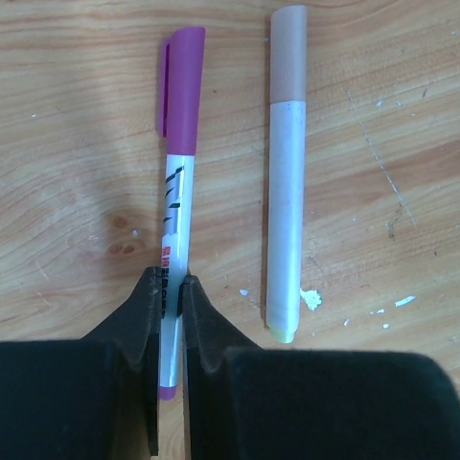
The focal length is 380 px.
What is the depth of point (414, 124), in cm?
14.2
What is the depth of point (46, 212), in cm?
14.4
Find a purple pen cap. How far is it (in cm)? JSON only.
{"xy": [183, 50], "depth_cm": 12.2}
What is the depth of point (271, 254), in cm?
14.5
